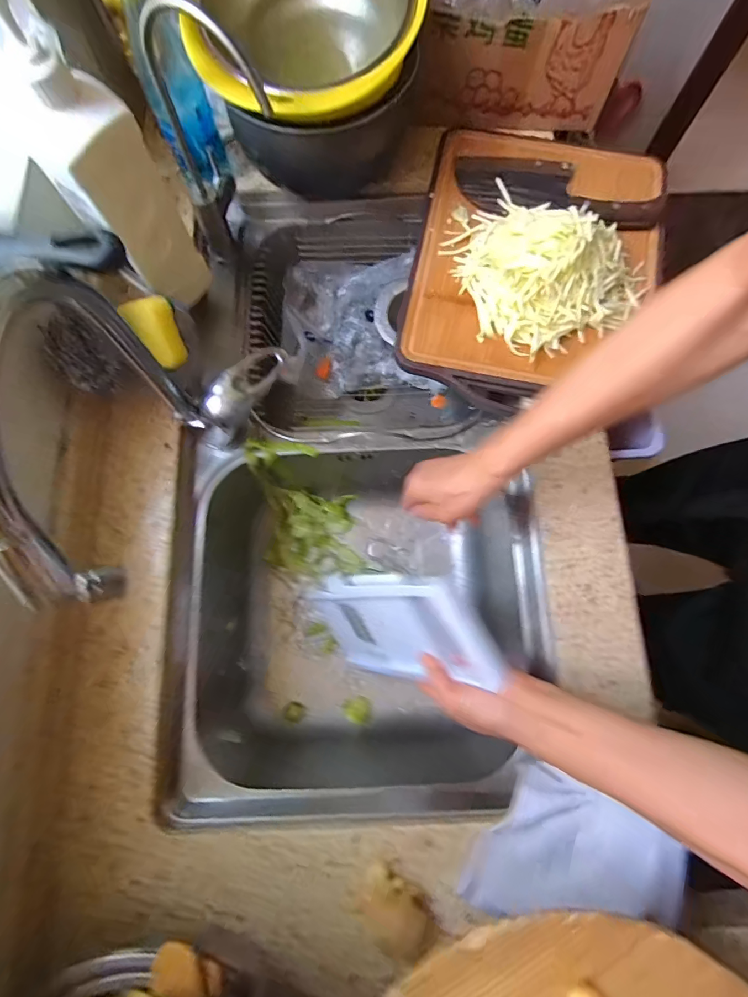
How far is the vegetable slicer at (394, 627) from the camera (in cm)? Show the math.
Edges: (312, 611), (493, 640)
Real size across the view ≈ 20.7 cm
Apparent size = sqrt((493 - 312)^2 + (640 - 611)^2) = 183 px
Focal length ≈ 440 px
Depth = focal length * real size / apparent size = 440 * 20.7 / 183 = 49.8 cm
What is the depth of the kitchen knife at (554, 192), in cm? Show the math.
Edges: (454, 176), (664, 203)
Real size across the view ≈ 26.5 cm
Apparent size = sqrt((664 - 454)^2 + (203 - 176)^2) = 212 px
Depth = focal length * real size / apparent size = 440 * 26.5 / 212 = 55.0 cm
